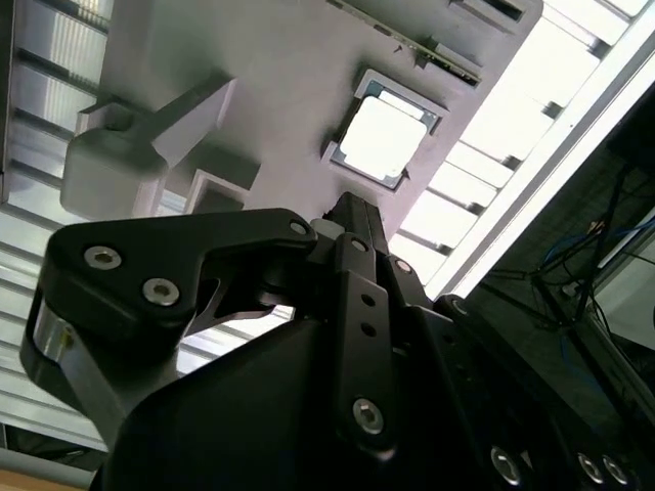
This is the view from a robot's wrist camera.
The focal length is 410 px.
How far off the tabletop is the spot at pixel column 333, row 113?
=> Its height is 0.0 centimetres.
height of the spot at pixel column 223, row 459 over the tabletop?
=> Its height is 22.9 centimetres.
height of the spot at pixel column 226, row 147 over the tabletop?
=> It's 0.0 centimetres up.
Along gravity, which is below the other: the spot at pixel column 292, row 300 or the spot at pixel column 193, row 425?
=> It's the spot at pixel column 292, row 300.
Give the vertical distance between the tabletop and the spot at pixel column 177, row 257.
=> It's 19.1 centimetres up.
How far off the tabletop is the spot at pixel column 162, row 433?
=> It's 22.8 centimetres up.
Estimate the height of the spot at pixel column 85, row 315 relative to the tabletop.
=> Its height is 20.8 centimetres.
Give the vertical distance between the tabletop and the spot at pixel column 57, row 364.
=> It's 20.6 centimetres up.
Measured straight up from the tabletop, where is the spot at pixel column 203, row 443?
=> Its height is 22.8 centimetres.
